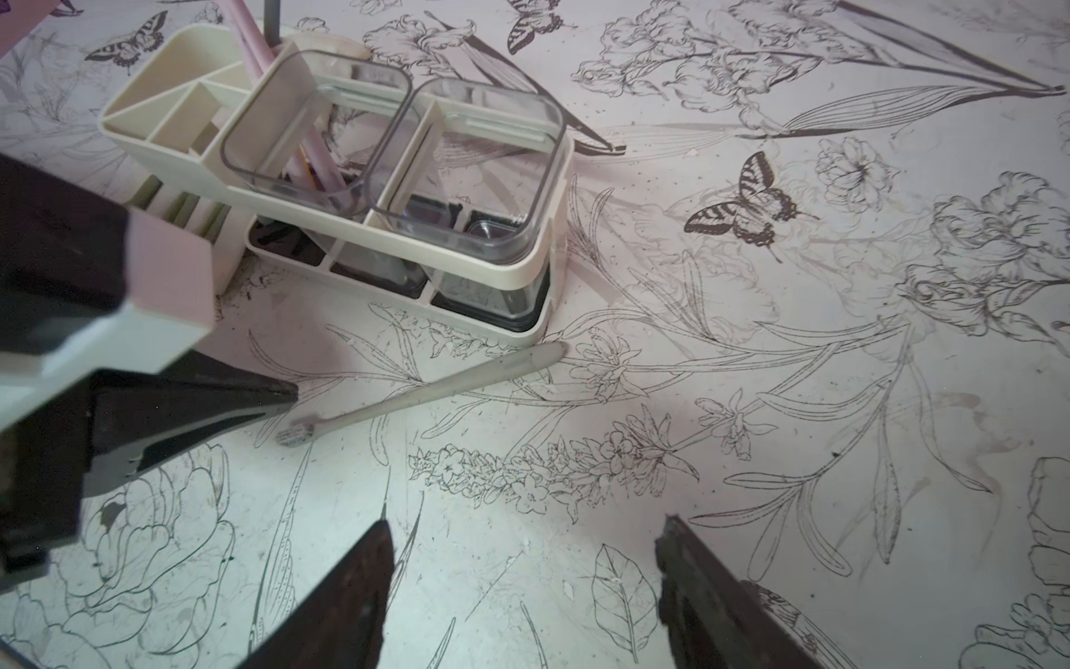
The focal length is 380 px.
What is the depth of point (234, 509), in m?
0.23
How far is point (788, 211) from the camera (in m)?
0.27
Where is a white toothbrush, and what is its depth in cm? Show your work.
Position in the image: (518, 363)
Opposite edges: (275, 440), (565, 349)
Apparent size = √((565 - 275)² + (440 - 349)²) = 304 px
True size ≈ 19.3 cm
Depth = focal length · true size / apparent size = 380 · 19.3 / 304 = 24.1 cm
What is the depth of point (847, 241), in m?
0.26
